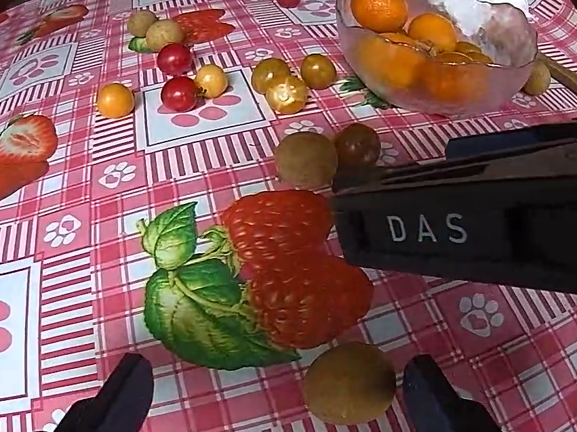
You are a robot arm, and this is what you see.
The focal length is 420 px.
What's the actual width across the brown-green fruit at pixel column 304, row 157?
2.6 cm.

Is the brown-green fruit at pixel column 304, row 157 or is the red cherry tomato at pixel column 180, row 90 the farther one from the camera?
The red cherry tomato.

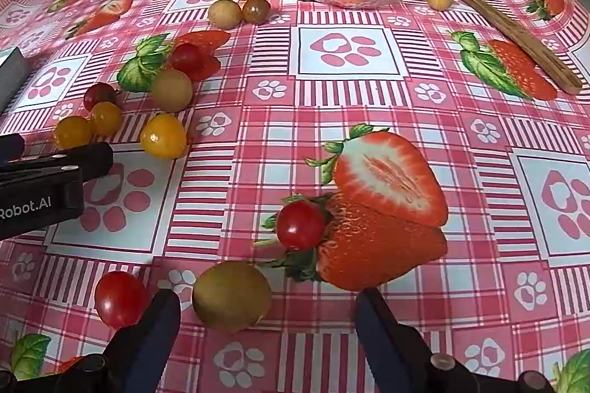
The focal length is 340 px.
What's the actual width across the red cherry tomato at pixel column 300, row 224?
1.9 cm.

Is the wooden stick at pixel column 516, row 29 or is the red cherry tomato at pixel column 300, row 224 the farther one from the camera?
The wooden stick.

